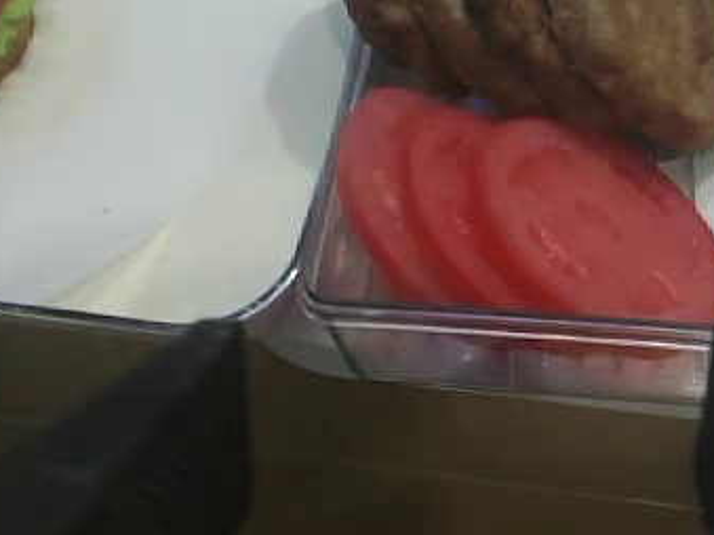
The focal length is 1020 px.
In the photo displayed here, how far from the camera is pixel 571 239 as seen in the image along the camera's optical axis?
269 mm

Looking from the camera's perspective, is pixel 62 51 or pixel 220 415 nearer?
pixel 220 415

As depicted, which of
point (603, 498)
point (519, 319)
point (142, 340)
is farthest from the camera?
point (603, 498)

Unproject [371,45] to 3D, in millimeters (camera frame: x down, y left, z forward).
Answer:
(-65, -4, 300)

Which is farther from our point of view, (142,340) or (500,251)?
(142,340)

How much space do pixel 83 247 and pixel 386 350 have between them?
117mm

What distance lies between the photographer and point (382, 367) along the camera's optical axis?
26.7cm

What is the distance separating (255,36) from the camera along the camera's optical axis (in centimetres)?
37.1

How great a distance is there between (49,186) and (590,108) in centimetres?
17.5

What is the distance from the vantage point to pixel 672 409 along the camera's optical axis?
268 millimetres

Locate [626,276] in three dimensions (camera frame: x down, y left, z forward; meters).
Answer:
(0.003, -0.072, 0.269)

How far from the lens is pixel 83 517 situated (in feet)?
0.263

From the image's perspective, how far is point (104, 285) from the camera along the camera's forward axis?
0.322 m

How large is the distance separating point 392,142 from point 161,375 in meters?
0.177

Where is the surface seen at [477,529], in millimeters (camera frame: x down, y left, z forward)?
(269, -125, 1078)

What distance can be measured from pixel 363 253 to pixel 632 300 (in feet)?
0.235

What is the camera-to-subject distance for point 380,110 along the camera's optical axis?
0.279 metres

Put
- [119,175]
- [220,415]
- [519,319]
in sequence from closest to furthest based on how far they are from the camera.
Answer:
1. [220,415]
2. [519,319]
3. [119,175]

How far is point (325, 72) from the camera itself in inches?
14.06

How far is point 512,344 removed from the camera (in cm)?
25.4

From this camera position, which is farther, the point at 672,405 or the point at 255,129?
the point at 255,129

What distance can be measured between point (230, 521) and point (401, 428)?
1.038m

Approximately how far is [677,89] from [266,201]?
0.434 feet
